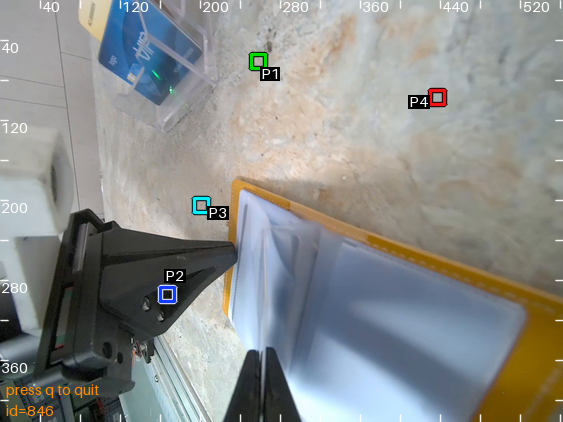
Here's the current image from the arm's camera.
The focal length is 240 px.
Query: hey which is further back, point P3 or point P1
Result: point P3
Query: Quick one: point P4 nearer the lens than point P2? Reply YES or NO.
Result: YES
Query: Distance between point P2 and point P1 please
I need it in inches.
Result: 6.0
